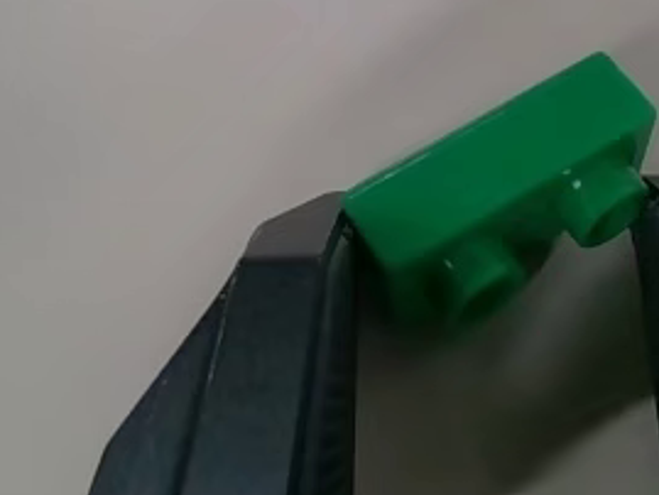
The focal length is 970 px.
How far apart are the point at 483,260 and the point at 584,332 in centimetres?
1.7

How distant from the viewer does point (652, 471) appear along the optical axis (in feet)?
0.300

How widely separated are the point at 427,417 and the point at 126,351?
3.1 cm

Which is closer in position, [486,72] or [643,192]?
[643,192]

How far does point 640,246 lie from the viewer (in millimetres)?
96

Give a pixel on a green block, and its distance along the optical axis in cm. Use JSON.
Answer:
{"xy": [500, 197], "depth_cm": 8.8}

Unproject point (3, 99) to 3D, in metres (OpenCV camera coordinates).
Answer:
(-0.038, -0.018, 0.119)

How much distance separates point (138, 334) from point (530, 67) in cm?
5.3

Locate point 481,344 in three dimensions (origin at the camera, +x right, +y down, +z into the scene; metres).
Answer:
(0.016, 0.010, 0.099)

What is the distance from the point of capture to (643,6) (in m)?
0.114

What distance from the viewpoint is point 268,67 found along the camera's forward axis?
0.385ft

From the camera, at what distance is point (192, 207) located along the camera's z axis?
0.361 feet

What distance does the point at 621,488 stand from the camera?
0.299 feet

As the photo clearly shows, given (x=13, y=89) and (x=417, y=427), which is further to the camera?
(x=13, y=89)

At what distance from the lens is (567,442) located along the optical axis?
0.094 m

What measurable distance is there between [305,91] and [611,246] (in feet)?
0.131

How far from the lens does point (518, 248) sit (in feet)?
0.320
